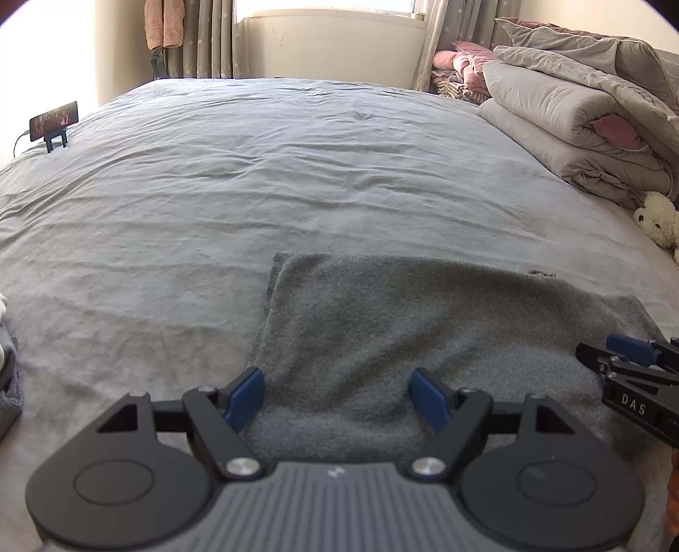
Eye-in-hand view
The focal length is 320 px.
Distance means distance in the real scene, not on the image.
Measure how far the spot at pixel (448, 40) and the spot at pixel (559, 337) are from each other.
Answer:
88.1 inches
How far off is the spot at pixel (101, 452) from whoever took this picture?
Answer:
2.1 inches
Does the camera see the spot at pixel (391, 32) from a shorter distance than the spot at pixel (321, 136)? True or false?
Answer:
false
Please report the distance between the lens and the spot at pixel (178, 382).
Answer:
6.2 inches
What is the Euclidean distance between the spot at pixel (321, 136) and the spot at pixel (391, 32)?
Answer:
77.1 inches
